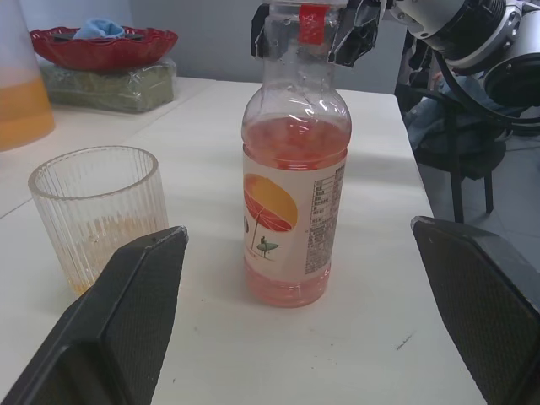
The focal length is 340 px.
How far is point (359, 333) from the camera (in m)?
0.207
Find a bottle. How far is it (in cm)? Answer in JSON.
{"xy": [297, 118], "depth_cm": 16.8}
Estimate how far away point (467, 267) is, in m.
0.073
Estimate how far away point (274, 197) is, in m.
0.181
